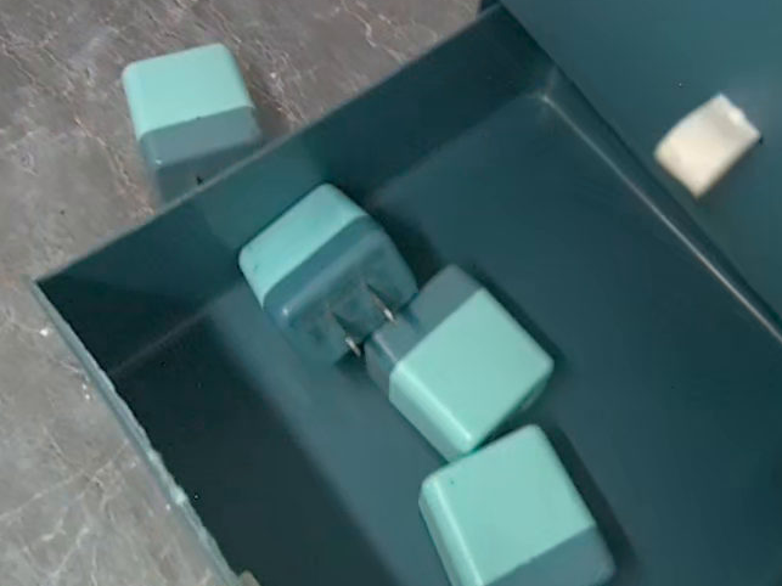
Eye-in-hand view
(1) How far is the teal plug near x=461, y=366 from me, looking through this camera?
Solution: about 24.5 centimeters
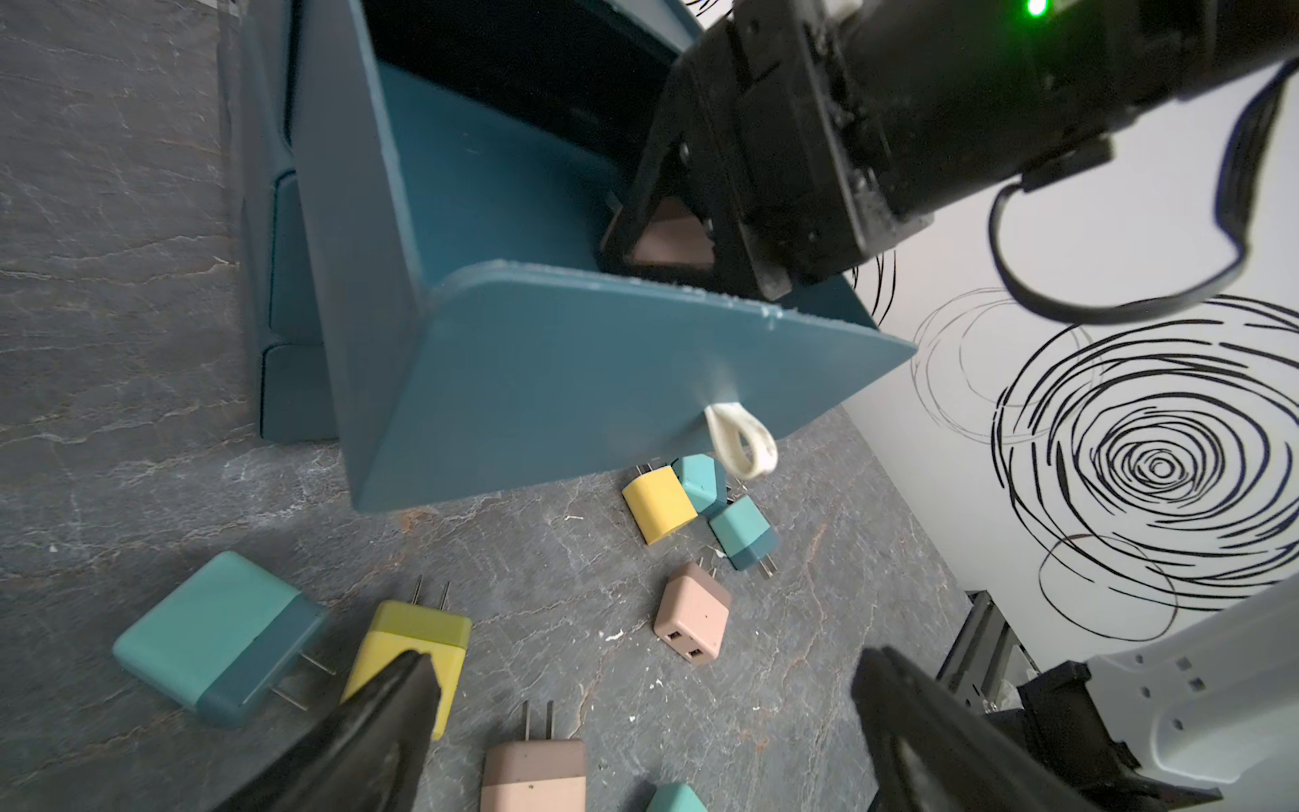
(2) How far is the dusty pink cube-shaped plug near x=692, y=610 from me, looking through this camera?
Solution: about 29.1 centimeters
